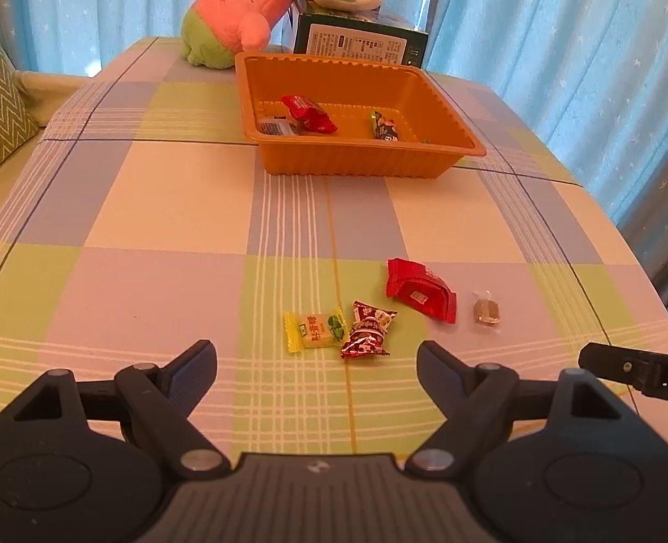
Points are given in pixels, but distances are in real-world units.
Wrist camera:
Going straight from the spot at pixel (221,220) to the spot at pixel (274,209) covers 2 inches.
The spot at pixel (544,271) has a depth from the camera of 15 inches.
The distance separating the spot at pixel (452,67) and the spot at pixel (198,243) is roughly 32 inches.
From the camera's viewpoint, the farther of the spot at pixel (255,242) and the spot at pixel (452,67) is the spot at pixel (452,67).
